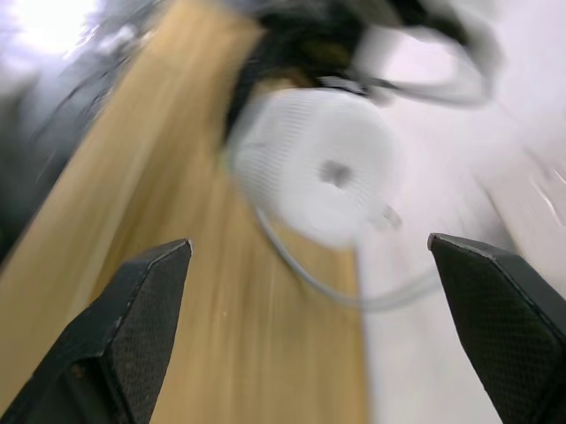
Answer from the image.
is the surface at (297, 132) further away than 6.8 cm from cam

Yep.

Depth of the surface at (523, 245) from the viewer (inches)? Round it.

8 in.

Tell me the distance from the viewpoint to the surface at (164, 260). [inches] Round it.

3 in.

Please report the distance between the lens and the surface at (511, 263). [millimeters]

74 mm.

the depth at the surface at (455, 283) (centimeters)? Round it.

9 cm.

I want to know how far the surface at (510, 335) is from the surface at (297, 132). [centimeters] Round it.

9 cm.

